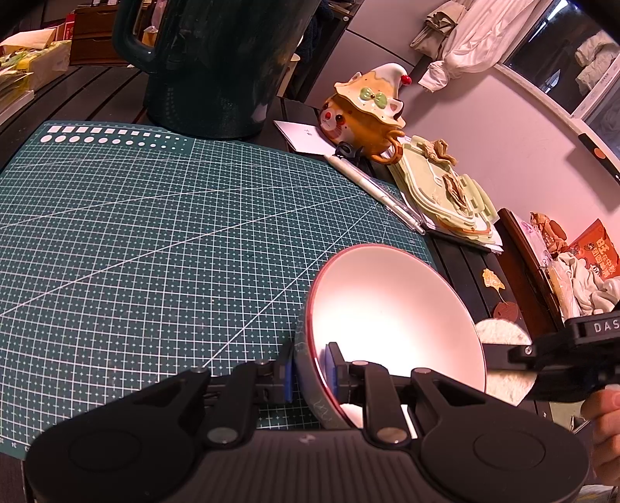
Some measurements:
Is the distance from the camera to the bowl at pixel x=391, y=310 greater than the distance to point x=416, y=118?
no

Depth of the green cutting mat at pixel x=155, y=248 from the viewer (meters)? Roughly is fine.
0.17 m

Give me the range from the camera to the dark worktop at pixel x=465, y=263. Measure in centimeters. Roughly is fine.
33 cm

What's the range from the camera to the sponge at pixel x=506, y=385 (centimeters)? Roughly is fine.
15 cm

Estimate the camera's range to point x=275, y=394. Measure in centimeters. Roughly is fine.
9 cm

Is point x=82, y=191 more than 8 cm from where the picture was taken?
yes

